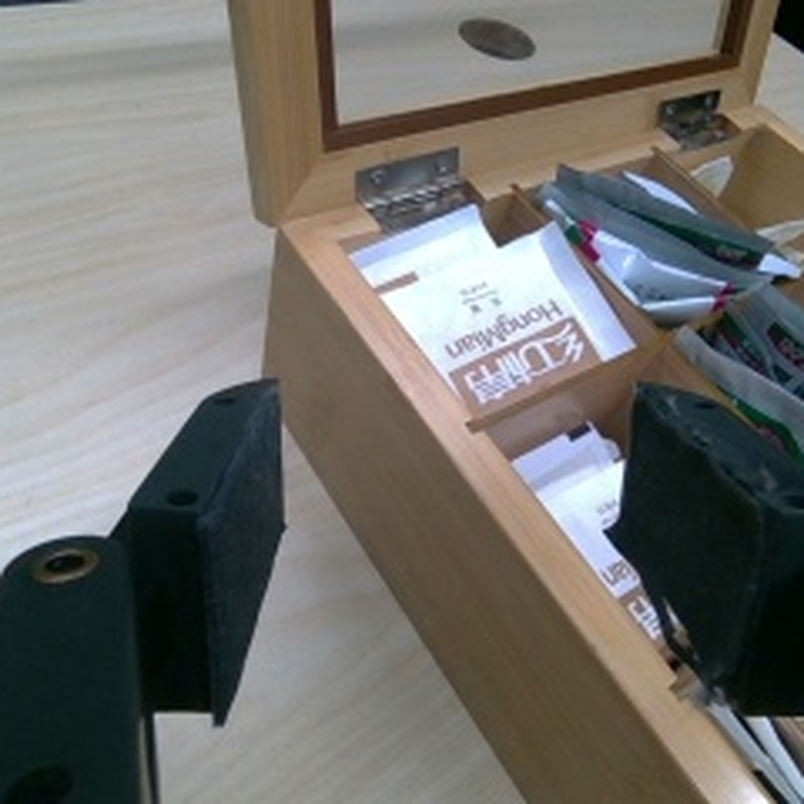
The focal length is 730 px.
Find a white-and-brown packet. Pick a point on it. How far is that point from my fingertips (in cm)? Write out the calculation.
Where the fingertips would meet: pixel (461, 443), depth ≈ 11.2 cm
White-and-brown packet: pixel (490, 316), depth ≈ 20.6 cm
Ahead = object depth − fingertip depth = 20.6 − 11.2 = 9.4 cm
Right of the fingertips ≈ 1.7 cm
Down from the fingertips ≈ -3.0 cm
Distance = √(ahead² + right² + down²) = √(9.4² + 1.7² + (-3.0)²) = 10.0 cm
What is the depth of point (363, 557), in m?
0.23
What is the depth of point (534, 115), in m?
0.24
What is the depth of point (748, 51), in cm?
28.7
